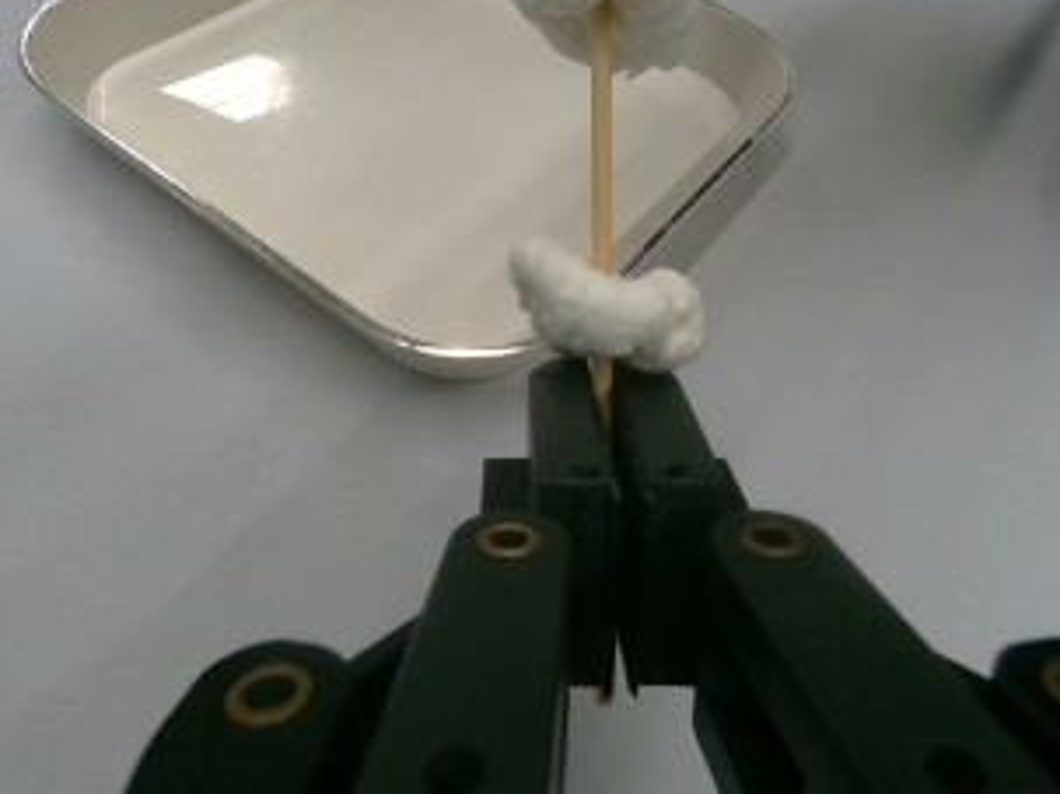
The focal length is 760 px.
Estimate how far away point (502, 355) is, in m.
0.139
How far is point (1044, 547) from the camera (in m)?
0.151
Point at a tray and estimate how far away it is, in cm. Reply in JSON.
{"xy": [341, 99], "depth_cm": 19.8}
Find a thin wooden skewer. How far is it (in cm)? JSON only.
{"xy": [603, 50], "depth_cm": 8.9}
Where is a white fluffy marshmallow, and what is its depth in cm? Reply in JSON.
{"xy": [603, 313], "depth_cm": 7.9}
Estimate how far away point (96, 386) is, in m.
0.144
